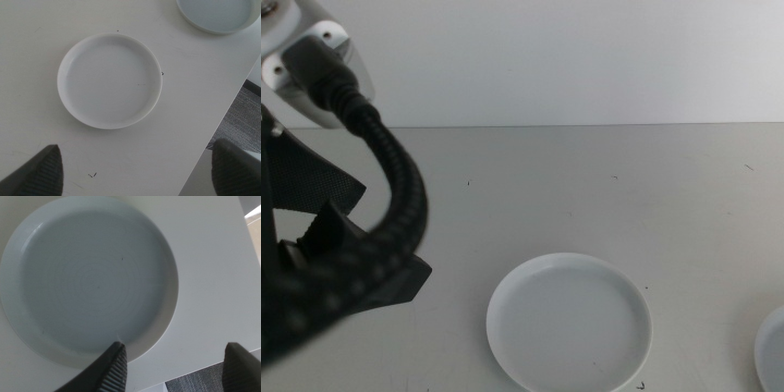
To be level with the grey-blue bowl seen at column 89, row 278, the gripper must still advance 6.4 inches.
